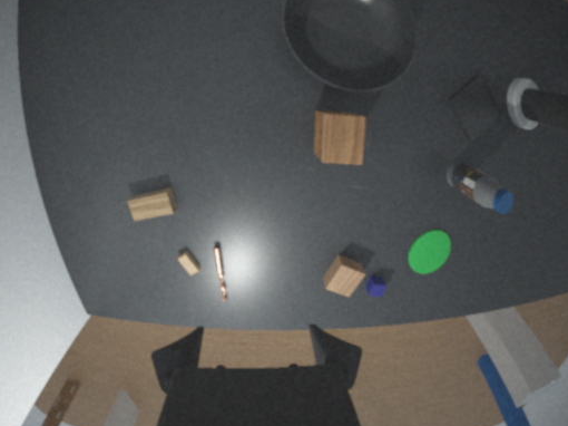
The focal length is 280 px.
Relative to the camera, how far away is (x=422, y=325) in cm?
162.0

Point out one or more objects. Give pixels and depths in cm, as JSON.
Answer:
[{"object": "bottle", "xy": [479, 187], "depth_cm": 31.8}, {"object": "coaster", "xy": [429, 251], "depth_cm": 45.3}, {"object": "cube", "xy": [375, 286], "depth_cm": 45.1}, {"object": "block", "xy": [340, 137], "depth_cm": 30.9}]

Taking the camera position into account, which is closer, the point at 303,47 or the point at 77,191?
the point at 303,47

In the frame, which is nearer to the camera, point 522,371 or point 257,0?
point 257,0

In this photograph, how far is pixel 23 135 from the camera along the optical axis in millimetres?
333

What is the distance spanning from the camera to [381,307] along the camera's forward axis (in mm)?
505

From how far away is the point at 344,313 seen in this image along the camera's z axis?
0.509m

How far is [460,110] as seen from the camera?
354mm

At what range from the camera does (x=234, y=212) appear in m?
0.420

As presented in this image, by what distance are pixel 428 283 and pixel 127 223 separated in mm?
571

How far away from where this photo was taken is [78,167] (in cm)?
37.7

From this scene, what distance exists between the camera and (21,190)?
33.7 cm

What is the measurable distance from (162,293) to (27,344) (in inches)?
11.77

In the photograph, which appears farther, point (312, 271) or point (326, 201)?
point (312, 271)

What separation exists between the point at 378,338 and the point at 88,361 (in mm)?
2458

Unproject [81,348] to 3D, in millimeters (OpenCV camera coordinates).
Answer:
(-1720, 1158, 1729)

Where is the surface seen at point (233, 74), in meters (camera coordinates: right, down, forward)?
(-0.063, -0.189, 0.340)

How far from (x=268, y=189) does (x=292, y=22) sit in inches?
9.25
